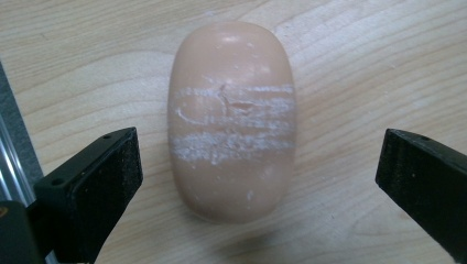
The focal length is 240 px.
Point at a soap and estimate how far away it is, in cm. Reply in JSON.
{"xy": [232, 101], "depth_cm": 9.8}
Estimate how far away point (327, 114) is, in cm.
12.6
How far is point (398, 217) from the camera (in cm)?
12.8
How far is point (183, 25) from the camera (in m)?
0.122
